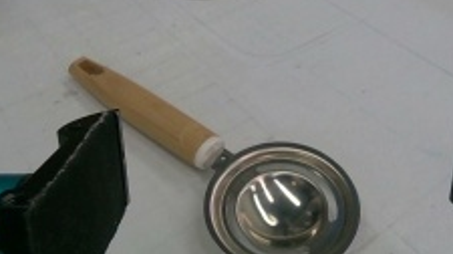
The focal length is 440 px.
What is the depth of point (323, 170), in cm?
22.0
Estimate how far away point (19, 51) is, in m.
0.31
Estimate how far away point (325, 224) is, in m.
0.20
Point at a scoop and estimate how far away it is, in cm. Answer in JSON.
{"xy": [280, 194], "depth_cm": 21.3}
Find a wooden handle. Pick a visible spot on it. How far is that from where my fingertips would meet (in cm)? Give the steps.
Where the fingertips would meet: at (277, 150), depth ≈ 11.2 cm
Wooden handle: at (186, 138), depth ≈ 22.2 cm
Ahead = object depth − fingertip depth = 22.2 − 11.2 = 11.0 cm
Right of the fingertips ≈ -3.7 cm
Down from the fingertips ≈ 0.2 cm
Straight-line distance = √(ahead² + right² + down²) = √(11.0² + (-3.7)² + 0.2²) = 11.6 cm
